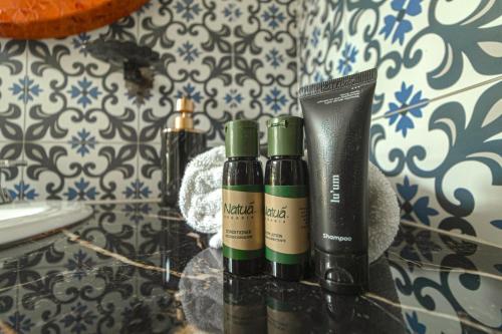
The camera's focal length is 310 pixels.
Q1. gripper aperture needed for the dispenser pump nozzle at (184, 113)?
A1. 0.021 metres

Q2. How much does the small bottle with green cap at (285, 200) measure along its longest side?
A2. 0.093 metres

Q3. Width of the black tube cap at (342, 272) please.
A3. 0.028 metres

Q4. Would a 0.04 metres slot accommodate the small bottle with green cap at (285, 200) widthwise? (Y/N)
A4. Y

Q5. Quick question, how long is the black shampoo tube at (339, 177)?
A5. 0.112 metres

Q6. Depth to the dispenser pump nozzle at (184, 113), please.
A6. 0.405 metres

